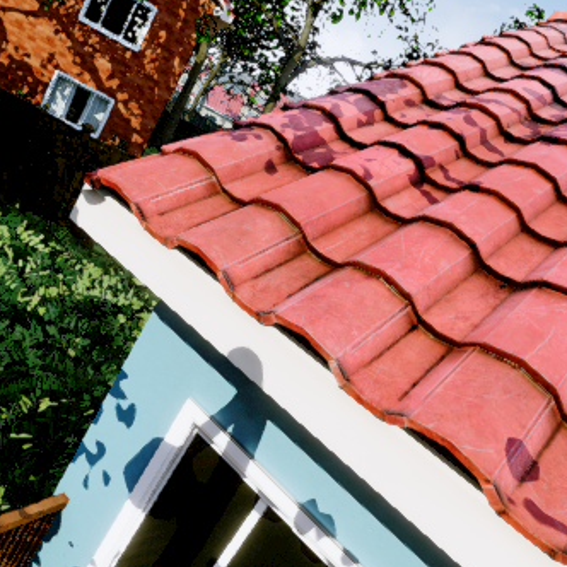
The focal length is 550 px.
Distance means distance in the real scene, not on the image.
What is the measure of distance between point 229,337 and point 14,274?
7.89m

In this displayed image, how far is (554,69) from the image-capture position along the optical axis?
476cm

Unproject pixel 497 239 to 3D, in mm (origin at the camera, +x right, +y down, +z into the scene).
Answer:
(964, -211, 2745)

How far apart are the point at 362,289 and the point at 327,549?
1.27 meters

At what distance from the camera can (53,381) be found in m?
7.51

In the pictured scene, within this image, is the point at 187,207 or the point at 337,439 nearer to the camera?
the point at 337,439

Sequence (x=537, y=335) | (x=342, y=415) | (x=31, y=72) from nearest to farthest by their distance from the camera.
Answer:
(x=342, y=415)
(x=537, y=335)
(x=31, y=72)

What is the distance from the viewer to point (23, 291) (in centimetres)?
861

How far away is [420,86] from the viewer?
400cm

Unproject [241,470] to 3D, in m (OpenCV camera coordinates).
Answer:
(-0.23, 0.95, 2.84)

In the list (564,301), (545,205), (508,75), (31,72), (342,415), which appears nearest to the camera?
(342,415)

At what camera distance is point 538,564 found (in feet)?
5.64

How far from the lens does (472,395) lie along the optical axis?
1911 mm

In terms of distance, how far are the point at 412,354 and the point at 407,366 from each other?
75 millimetres

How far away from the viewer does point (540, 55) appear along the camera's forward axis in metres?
5.25

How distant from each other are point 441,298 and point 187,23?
641 inches

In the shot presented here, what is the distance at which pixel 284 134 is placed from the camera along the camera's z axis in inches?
119

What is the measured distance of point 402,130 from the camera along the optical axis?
3.60 metres

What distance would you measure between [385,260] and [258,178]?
85 centimetres

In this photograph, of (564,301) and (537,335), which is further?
(564,301)

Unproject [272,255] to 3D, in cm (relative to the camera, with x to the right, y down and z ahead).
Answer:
(-6, -12, 232)

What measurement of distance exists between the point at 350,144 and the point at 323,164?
1.39ft
